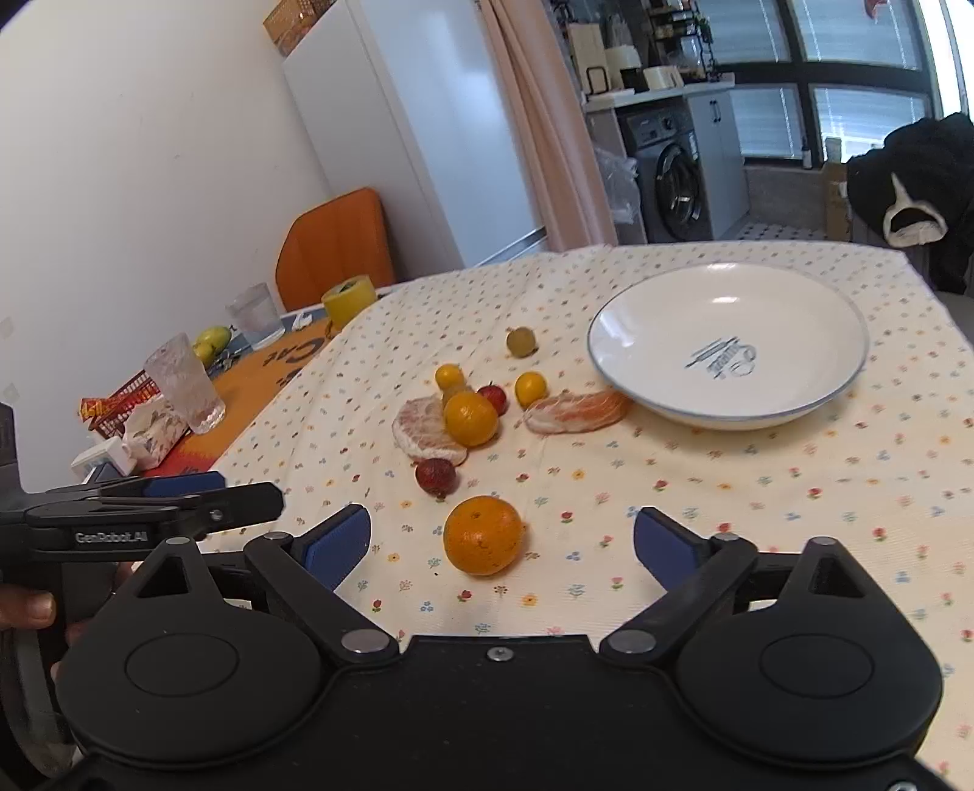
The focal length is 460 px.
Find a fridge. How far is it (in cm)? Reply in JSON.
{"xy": [397, 92], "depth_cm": 85.5}
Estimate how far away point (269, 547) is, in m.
0.08
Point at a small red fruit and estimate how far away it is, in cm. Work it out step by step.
Location: (434, 473)
Endpoints: (416, 478), (456, 478)
Size in pixels = 456 - 416 = 40 px
True size ~ 2.6 cm
Distance from the camera = focal length * true size / size in pixels = 460 * 2.6 / 40 = 29.9 cm
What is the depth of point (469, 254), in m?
1.11
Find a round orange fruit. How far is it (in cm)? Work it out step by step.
Location: (485, 528)
Endpoints: (473, 574), (492, 496)
Size in pixels = sqrt((492 - 473)**2 + (574 - 496)**2) = 80 px
True size ~ 4.2 cm
Distance from the camera = focal length * true size / size in pixels = 460 * 4.2 / 80 = 24.1 cm
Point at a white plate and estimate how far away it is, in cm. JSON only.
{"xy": [732, 347], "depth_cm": 31.2}
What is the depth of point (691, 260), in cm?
46.7
